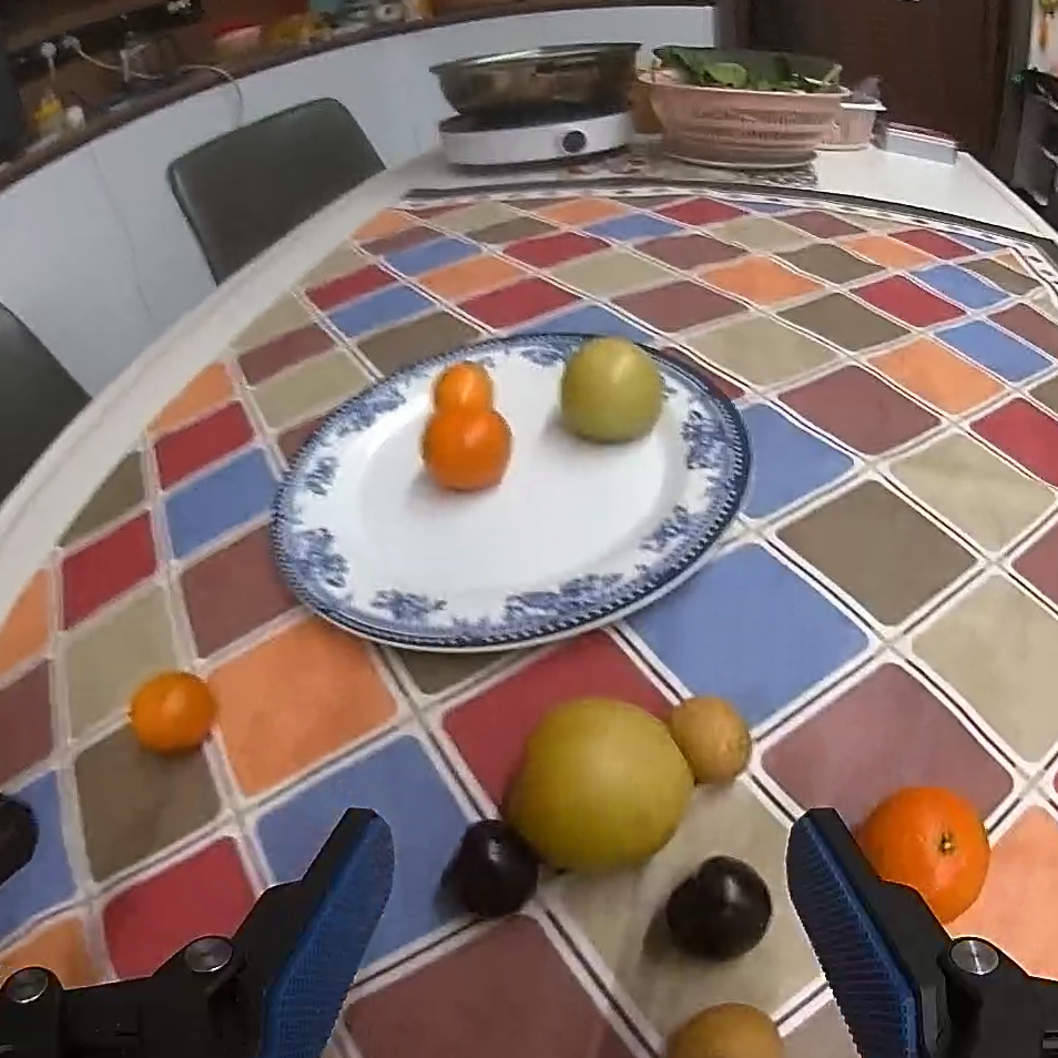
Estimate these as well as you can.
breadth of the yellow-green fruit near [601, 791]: 1.8 inches.
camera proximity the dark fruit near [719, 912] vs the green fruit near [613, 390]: The dark fruit.
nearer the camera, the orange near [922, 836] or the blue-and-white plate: The orange.
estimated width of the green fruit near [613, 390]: 1.8 inches.
